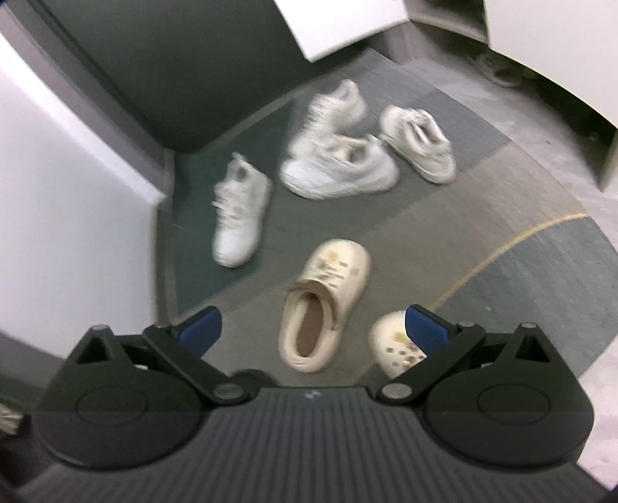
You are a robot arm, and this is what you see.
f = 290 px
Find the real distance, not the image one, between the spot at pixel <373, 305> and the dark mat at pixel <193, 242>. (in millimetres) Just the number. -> 560
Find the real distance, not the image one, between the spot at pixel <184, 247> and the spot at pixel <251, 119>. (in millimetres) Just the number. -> 543
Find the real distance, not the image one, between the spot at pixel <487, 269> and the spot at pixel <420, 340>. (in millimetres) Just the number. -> 436
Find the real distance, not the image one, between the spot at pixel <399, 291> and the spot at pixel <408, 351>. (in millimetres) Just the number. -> 142
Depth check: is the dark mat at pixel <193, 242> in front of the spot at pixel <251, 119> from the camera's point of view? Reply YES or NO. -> YES
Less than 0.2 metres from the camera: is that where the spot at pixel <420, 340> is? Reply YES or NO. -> YES
